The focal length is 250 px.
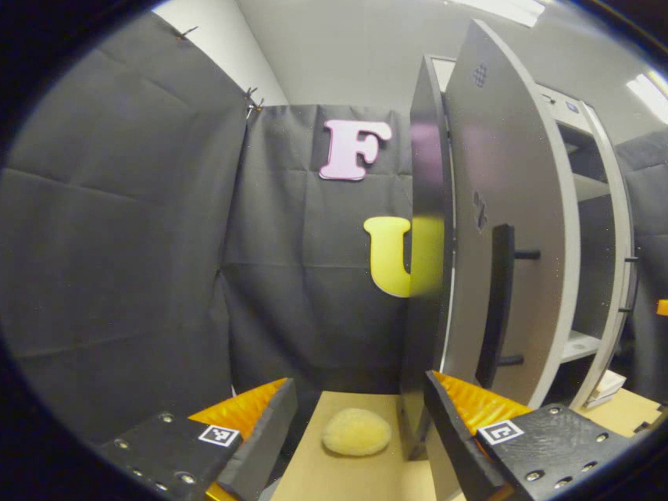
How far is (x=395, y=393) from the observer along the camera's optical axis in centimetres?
76.6

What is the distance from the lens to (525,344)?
0.484 ft

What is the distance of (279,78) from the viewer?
1.673 m

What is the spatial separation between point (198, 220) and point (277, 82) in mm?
1894

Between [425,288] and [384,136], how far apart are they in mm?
769

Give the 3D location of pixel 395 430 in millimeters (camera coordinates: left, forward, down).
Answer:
(-173, 548, 614)

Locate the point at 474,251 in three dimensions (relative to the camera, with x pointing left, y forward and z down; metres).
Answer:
(-0.184, 0.291, 0.001)

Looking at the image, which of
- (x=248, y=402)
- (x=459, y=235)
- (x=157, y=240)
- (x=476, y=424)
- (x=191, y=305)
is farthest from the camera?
(x=191, y=305)

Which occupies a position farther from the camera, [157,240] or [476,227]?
[157,240]

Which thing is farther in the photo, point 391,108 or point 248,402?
point 391,108

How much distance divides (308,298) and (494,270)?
0.692 metres

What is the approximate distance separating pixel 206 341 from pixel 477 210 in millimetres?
799

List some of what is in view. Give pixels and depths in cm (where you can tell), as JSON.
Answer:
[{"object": "wooden table", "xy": [351, 492]}, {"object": "pale yellow sponge", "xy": [356, 431], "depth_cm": 47.6}]

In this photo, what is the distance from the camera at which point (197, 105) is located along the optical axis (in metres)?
0.599

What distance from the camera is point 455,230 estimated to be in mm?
361

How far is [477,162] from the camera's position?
10.55 inches

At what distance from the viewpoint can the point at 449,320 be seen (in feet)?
1.171

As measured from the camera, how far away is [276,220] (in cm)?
82.4
